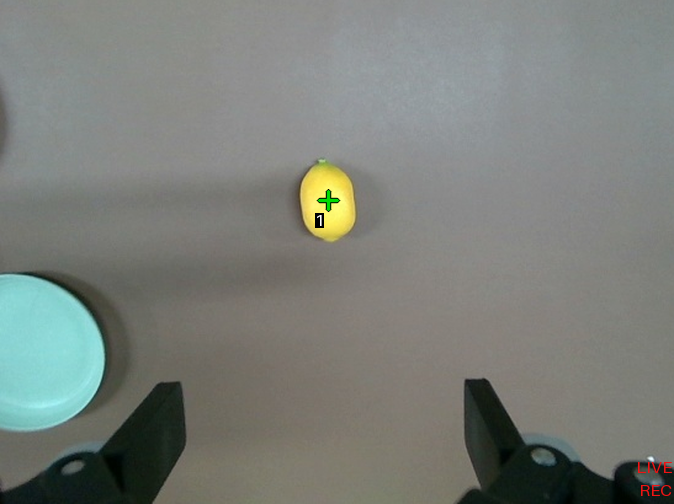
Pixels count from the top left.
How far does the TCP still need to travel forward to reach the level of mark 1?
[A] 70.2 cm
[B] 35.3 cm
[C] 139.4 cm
[B]
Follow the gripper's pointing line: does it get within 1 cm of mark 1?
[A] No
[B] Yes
[A]
